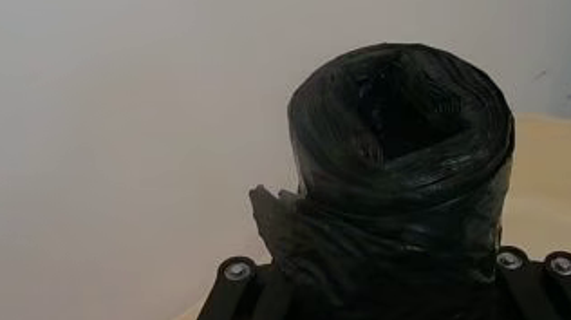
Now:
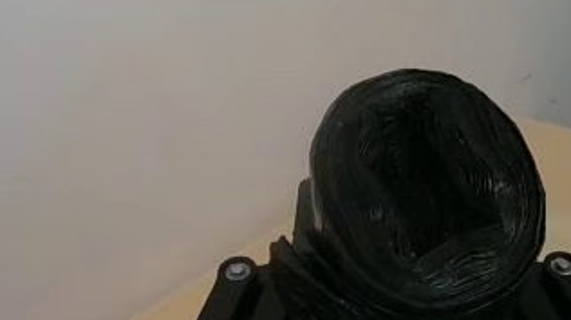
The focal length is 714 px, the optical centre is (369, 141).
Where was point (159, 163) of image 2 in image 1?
[177, 176]
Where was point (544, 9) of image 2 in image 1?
[555, 6]
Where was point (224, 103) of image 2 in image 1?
[239, 114]
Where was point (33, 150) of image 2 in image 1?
[52, 169]
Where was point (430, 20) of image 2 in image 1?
[441, 22]
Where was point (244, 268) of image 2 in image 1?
on the gripper
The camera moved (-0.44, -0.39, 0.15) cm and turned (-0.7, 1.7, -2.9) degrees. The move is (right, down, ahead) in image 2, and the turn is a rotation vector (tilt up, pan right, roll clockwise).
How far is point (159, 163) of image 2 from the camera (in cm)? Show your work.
Same point in image 1: (177, 176)
Lens distortion: small
Without the rotation = (177, 176) rotated by (0.7, -1.7, 2.9) degrees = (153, 157)
Disparity in x = 153 − 159 = -6 px, too small to triangulate
Estimated depth ≈ 46.1 cm
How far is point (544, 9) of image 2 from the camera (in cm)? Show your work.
Same point in image 1: (555, 6)
Lens distortion: small
Without the rotation = (555, 6) rotated by (0.7, -1.7, 2.9) degrees = (540, 7)
Disparity in x = 540 − 544 = -4 px, too small to triangulate
Estimated depth ≈ 76.5 cm
